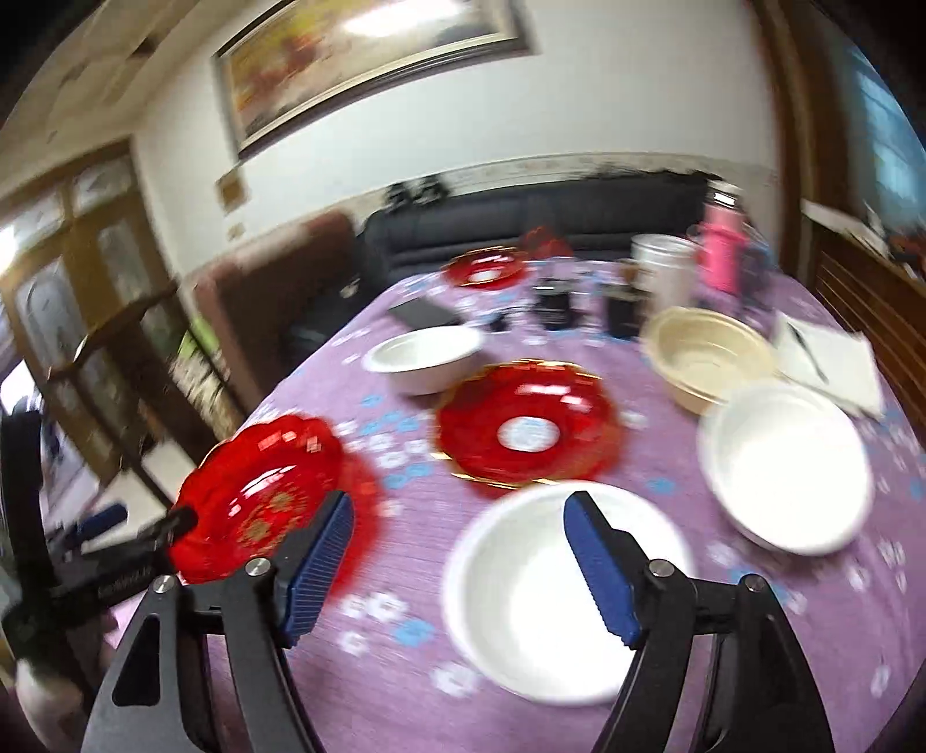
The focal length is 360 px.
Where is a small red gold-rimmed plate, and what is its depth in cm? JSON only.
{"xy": [525, 421], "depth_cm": 32.8}
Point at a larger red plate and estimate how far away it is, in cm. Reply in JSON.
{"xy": [261, 485], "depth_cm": 32.3}
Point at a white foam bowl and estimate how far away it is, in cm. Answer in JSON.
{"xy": [522, 616], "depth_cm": 18.3}
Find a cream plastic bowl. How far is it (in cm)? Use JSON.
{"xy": [438, 367], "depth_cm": 34.6}
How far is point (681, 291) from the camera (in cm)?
38.1
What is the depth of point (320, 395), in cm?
43.9
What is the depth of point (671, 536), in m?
0.162
